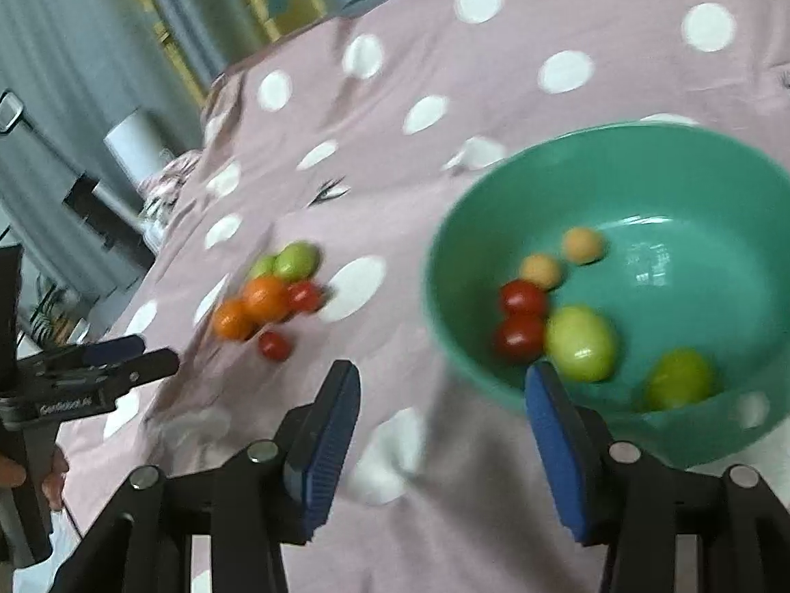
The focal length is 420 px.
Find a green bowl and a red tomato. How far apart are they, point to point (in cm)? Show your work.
Green bowl: pixel (711, 265), depth ≈ 22.6 cm
Red tomato: pixel (517, 342), depth ≈ 23.3 cm
Gap across the image ≈ 13.4 cm
Depth gap = 23.3 − 22.6 = 0.7 cm
Total distance = √(gap across the image² + depth gap²) = √(13.4² + 0.7²) = 13.4 cm
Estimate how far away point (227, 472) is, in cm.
6.4
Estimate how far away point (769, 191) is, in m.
0.175
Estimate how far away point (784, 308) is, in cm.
16.5
